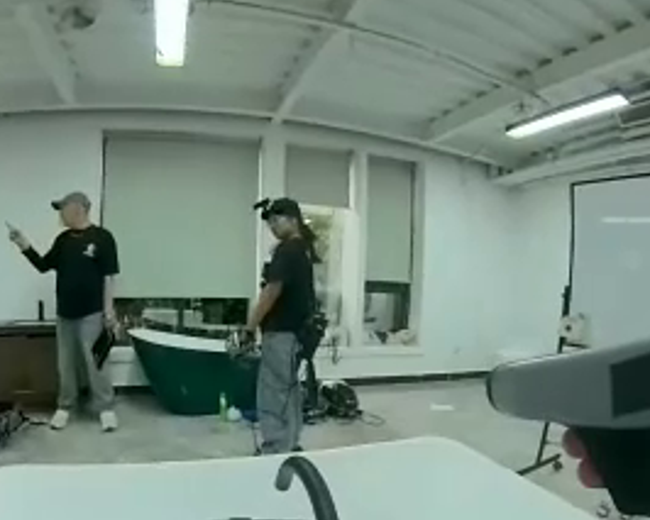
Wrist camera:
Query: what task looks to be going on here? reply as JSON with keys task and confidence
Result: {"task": "unclear; gripper is held above a white surface with a dark curved spout while two people stand in the background", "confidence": "low"}
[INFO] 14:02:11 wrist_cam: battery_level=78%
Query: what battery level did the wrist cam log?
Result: It logged a battery level of 78%.
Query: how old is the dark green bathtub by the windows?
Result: Can't tell the tub's age from a photo.
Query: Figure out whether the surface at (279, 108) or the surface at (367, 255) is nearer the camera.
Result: the surface at (279, 108)
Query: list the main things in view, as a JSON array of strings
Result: ["two people in black t-shirts and caps", "green bathtub with white interior", "windows with blinds", "ceiling lights", "white board on a stand", "white surface in the foreground", "dark curved spout", "grey gripper part", "green bottle", "dark cabinet"]
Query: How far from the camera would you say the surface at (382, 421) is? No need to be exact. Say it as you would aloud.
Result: two hundred sixty-four centimetres
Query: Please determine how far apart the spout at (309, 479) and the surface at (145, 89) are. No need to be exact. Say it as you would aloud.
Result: three hundred twenty-eight centimetres
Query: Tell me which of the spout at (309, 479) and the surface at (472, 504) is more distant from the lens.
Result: the surface at (472, 504)
